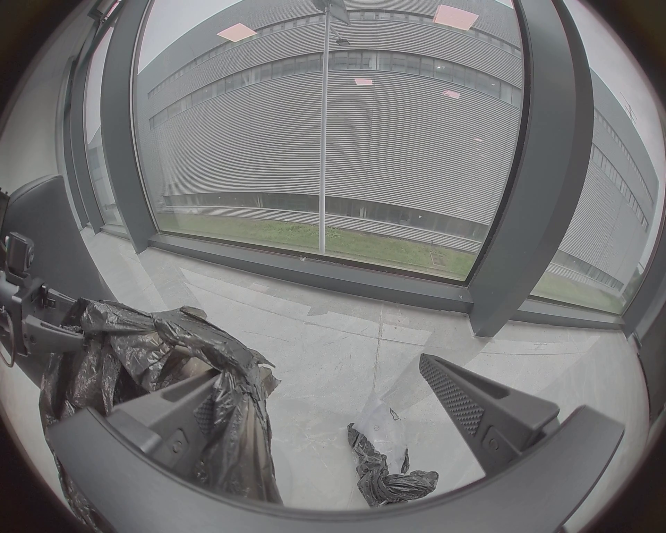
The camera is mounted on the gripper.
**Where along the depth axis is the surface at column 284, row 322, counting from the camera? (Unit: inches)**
16.5 inches

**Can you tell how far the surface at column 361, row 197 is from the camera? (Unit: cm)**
43.2 centimeters

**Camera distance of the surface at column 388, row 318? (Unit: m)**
0.435 meters

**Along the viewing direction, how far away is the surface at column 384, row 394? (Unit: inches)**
11.4 inches

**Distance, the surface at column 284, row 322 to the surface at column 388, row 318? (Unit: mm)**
259 millimeters

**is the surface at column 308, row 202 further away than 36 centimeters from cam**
yes

